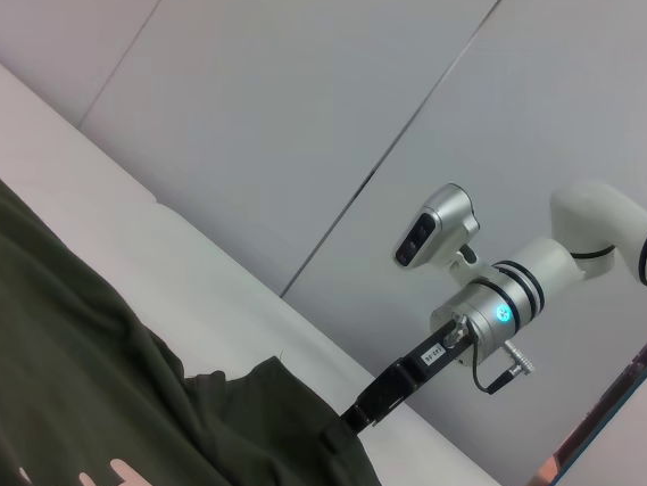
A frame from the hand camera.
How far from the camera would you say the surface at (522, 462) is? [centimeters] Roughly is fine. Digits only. 82
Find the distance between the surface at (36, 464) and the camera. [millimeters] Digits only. 330
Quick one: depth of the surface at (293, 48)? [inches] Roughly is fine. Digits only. 35
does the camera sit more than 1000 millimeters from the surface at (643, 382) Yes.
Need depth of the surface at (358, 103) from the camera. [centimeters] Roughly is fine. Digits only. 87
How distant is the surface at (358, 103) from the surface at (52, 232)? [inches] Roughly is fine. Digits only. 17
